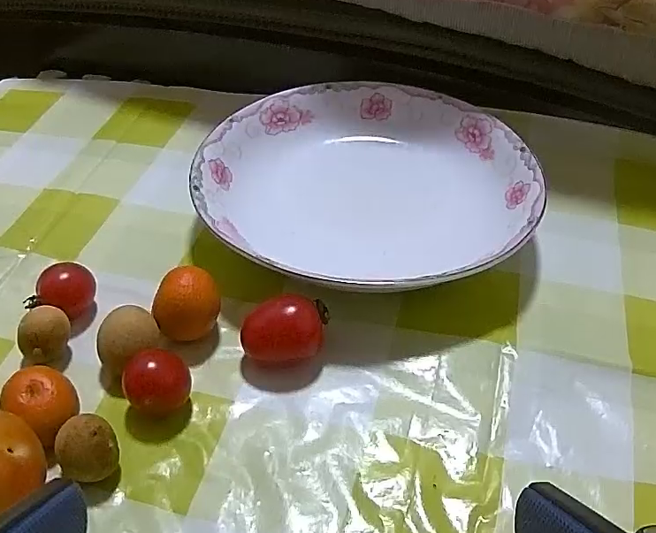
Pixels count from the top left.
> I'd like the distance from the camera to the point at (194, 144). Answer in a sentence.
In this image, the depth of the point at (194, 144) is roughly 42.1 centimetres.
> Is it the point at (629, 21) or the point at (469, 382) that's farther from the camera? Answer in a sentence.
Measured from the camera, the farther of the point at (629, 21) and the point at (469, 382) is the point at (629, 21).
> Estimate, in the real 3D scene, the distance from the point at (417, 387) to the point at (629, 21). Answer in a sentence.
The straight-line distance between the point at (417, 387) and the point at (629, 21) is 25.8 centimetres.
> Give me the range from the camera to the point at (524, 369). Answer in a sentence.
Looking through the camera, the point at (524, 369) is about 28.7 centimetres away.
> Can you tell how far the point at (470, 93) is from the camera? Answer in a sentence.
In camera coordinates, the point at (470, 93) has a depth of 42.3 centimetres.
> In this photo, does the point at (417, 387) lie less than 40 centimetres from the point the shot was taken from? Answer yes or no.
yes
